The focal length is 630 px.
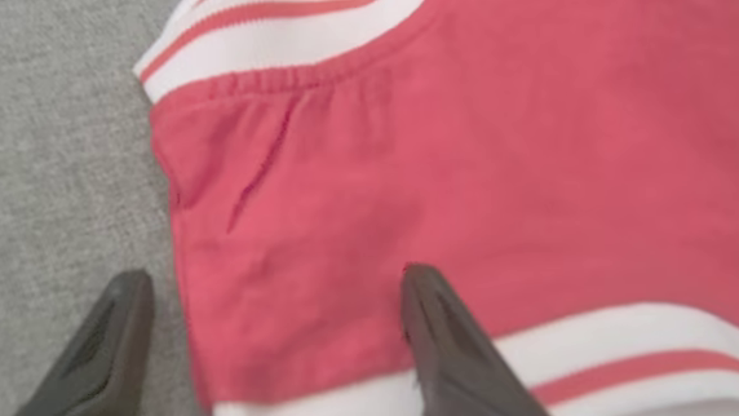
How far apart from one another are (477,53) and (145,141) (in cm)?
7.2

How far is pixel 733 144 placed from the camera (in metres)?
0.131

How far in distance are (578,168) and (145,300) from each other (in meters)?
0.085

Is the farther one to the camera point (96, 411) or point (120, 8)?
point (120, 8)

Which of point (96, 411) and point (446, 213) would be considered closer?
point (96, 411)

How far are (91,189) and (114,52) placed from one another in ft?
0.118

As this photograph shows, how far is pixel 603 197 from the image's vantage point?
0.126m

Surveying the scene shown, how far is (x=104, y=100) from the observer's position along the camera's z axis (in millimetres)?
115

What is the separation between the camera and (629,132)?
0.133m

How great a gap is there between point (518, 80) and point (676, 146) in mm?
32

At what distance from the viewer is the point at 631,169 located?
129 mm

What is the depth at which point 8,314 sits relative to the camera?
8.6cm

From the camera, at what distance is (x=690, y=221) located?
0.413 ft

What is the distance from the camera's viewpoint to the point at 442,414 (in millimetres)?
82

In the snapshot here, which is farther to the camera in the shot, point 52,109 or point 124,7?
point 124,7

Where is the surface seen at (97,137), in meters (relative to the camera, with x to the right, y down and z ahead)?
(-0.049, -0.013, 0.109)

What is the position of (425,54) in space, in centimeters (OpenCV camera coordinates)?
(1.1, -3.2, 13.6)
